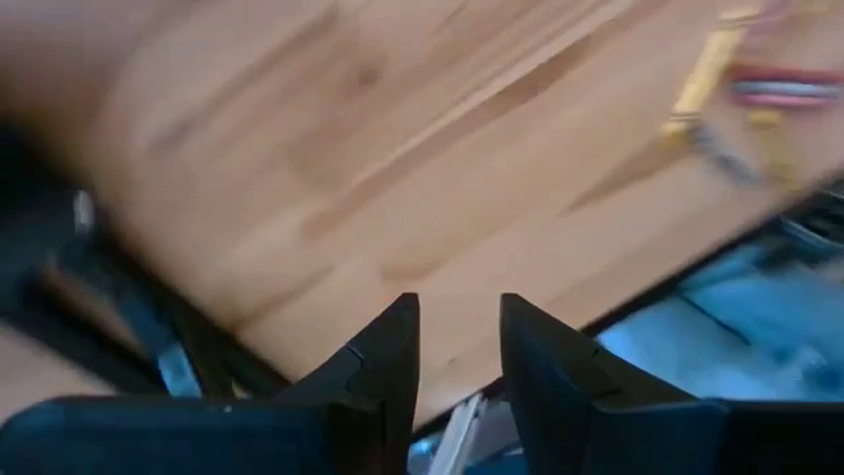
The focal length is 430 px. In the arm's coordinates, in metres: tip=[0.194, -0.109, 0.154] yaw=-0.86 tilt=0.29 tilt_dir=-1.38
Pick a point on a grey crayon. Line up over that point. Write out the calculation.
Grey crayon: at (778, 87)
Where the gripper would land: (371, 143)
Offset right in the picture ≈ 0.286 m
Offset up in the picture ≈ 0.023 m
Picture right, in the arm's axes = (cos(yaw), sin(yaw)) = (cos(-0.86), sin(-0.86)) = (0.652, -0.758)
Picture up, in the arm's axes = (-sin(yaw), cos(yaw)) = (0.758, 0.652)
Move = offset right × picture right + offset up × picture up = 0.286 × (0.652, -0.758) + 0.023 × (0.758, 0.652) = (0.204, -0.202) m
Target = tip + move = (0.194, -0.109) + (0.204, -0.202) = (0.398, -0.311) m
Distance to move = √(0.204² + (-0.202)²) = 0.287 m
Lined up to begin with (within 0.02 m)? 0.287 ≥ 0.02, so no
